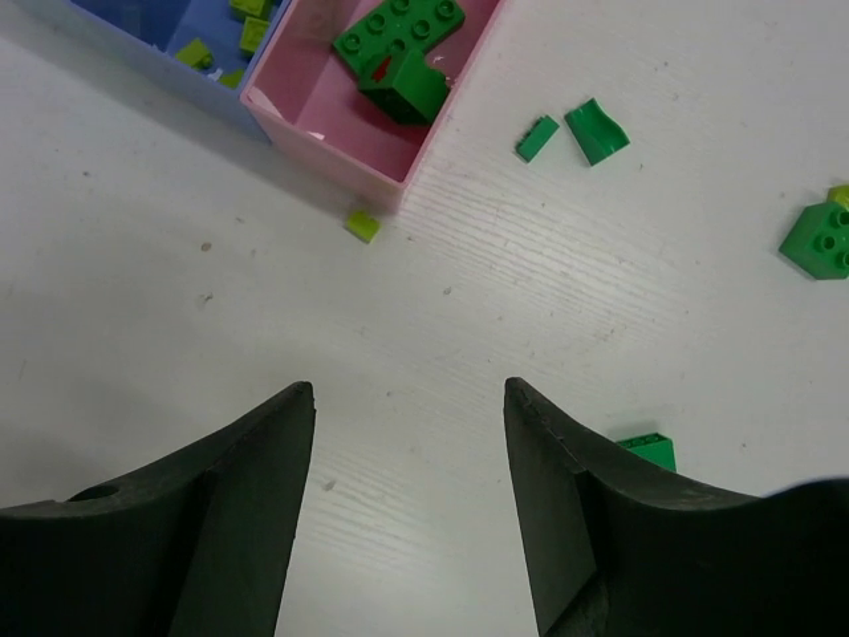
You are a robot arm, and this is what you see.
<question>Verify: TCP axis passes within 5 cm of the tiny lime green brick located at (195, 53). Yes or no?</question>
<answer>No.</answer>
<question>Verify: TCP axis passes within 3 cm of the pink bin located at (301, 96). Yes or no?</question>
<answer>No.</answer>
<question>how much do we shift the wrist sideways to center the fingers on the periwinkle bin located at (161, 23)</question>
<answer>With respect to the gripper tips, the lateral displacement of the periwinkle bin located at (161, 23) is 12.4 cm left.</answer>
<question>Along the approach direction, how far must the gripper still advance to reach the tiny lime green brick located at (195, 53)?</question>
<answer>The along-axis distance from the fingertips to the tiny lime green brick located at (195, 53) works out to 18.8 cm.</answer>
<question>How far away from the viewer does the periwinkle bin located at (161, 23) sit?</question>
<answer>In camera coordinates, the periwinkle bin located at (161, 23) has a depth of 25.3 cm.</answer>
